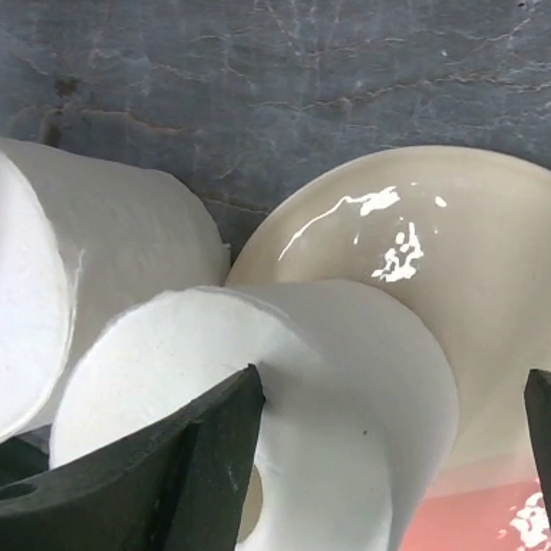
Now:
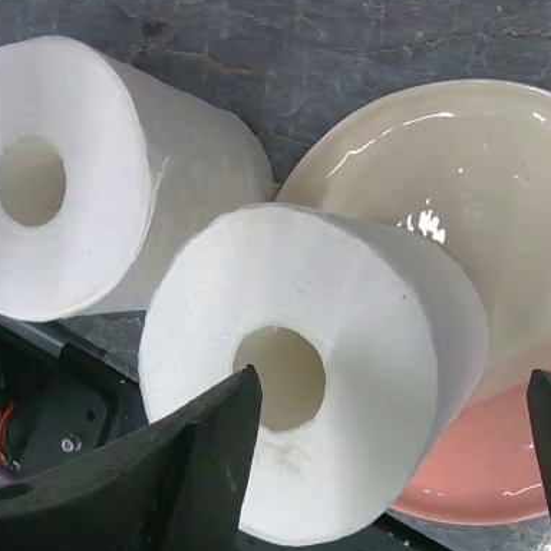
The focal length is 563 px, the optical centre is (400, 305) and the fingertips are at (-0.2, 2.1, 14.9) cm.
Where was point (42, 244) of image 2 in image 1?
out of view
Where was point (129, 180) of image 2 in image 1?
[43, 281]
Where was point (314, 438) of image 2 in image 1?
out of view
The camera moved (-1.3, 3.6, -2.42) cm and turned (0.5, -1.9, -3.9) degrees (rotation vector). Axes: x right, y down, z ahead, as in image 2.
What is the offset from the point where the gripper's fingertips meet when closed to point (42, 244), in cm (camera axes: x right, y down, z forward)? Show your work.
Match in image 1: out of view, so can't triangulate
Depth by eye ~ 21.8 cm
Right of the camera = (x - centre x) * depth / focal length = (42 - 400) * 21.8 / 563 = -13.9 cm
Down from the camera = (y - centre y) * depth / focal length = (244 - 305) * 21.8 / 563 = -2.4 cm
Offset = (right, down, depth) - fingertips = (-13.9, -2.4, 21.8) - (-0.2, 2.1, 14.9) = (-13.7, -4.5, 6.9) cm
Would closing now pinch that exact spot? no
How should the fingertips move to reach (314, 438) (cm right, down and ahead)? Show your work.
Match in image 1: out of view, so can't triangulate
Depth by eye ~ 18.0 cm
Right of the camera = (x - centre x) * depth / focal length = (314 - 400) * 18.0 / 563 = -2.7 cm
Down from the camera = (y - centre y) * depth / focal length = (438 - 305) * 18.0 / 563 = 4.3 cm
Offset = (right, down, depth) - fingertips = (-2.7, 4.3, 18.0) - (-0.2, 2.1, 14.9) = (-2.5, 2.2, 3.1) cm
Would closing now pinch that exact spot? no
